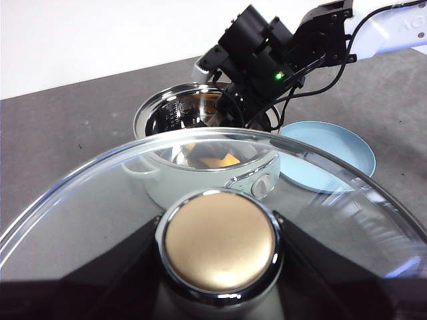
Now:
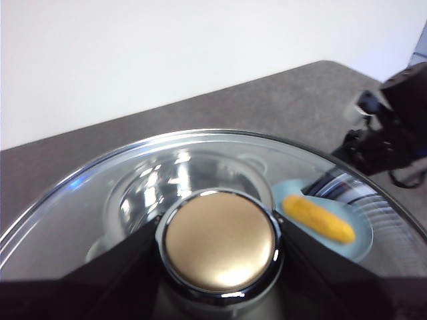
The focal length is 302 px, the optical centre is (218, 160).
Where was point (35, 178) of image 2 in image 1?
[69, 114]
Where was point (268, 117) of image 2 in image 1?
hidden
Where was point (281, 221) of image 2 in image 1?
on the gripper
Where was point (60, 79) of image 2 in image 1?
[92, 23]
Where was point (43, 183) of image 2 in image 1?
[76, 118]
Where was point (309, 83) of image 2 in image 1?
hidden
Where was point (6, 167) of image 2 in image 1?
[43, 104]
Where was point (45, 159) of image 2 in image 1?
[78, 98]
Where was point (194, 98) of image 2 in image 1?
hidden
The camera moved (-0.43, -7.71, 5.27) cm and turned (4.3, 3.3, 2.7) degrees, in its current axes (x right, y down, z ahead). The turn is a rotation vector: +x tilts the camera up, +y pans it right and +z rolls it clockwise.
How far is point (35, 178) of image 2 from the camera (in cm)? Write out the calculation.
Match in image 1: (69, 114)
Lens distortion: small
Corrected for the turn = (69, 114) rotated by (-4.3, -3.3, -2.7) degrees = (46, 144)
Disparity in y = 144 - 178 = -34 px
Pixels from centre = 144 - 160 = -16 px
Depth = (focal length * move down - pixels from centre * move ahead) / disparity = (302 * (-7.71) - (-16) * 5.27) / (-34) = (-2328.42 - (-84.32)) / (-34) = -2244.1 / (-34) = 66.0 cm
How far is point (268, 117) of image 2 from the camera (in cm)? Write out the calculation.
Match in image 1: hidden, so can't triangulate
Depth by eye ≈ 85.1 cm
